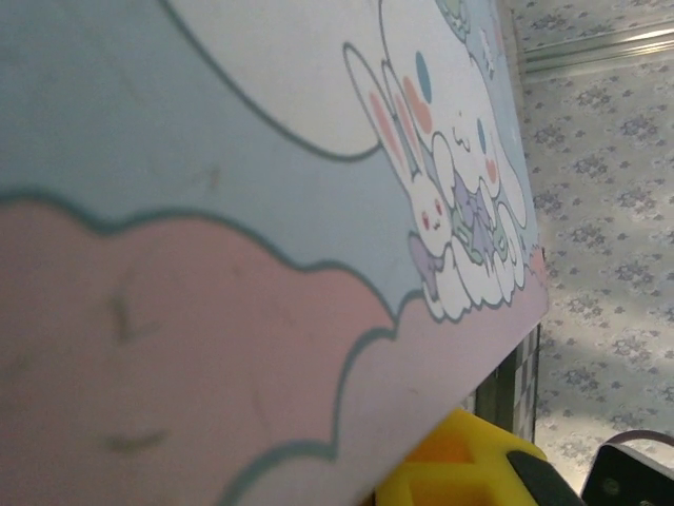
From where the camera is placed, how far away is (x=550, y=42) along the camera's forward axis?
0.683 metres

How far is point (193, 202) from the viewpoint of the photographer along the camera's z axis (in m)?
0.043

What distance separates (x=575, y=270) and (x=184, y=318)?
75.3 cm

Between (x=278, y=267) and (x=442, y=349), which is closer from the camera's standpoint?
(x=278, y=267)

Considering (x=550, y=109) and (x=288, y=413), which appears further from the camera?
(x=550, y=109)

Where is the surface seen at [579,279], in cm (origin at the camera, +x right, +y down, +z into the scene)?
(39.0, 4.3, 67.4)

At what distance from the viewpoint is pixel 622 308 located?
2.096 ft

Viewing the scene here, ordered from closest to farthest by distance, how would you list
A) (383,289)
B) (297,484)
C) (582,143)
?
1. (297,484)
2. (383,289)
3. (582,143)

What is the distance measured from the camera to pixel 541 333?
0.694 meters

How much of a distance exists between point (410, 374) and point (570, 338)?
717 millimetres

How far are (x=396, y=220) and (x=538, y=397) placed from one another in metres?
0.735

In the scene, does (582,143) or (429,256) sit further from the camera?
(582,143)

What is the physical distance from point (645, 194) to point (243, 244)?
2.516ft

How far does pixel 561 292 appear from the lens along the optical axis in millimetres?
685

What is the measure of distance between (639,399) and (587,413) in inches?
3.03

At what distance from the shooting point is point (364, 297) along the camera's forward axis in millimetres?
61

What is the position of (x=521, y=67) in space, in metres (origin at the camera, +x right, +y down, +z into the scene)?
(0.282, -0.291, 0.642)

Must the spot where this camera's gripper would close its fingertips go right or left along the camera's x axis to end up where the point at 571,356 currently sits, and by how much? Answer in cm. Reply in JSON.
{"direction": "right", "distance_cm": 37.2}

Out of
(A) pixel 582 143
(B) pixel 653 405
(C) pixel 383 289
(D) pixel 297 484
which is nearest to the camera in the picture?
(D) pixel 297 484

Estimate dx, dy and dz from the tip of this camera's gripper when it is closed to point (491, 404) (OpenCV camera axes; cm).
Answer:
(16.1, 12.9, 35.5)

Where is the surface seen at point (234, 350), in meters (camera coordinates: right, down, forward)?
(-0.011, 0.010, 0.044)

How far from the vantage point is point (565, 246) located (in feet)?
2.261

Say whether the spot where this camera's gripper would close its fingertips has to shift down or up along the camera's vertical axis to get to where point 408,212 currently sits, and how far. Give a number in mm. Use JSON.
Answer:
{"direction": "up", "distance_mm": 42}

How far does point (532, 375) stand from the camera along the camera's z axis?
0.547 metres

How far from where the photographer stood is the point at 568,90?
2.314 feet

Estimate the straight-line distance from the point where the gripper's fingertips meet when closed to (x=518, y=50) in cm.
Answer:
67.8
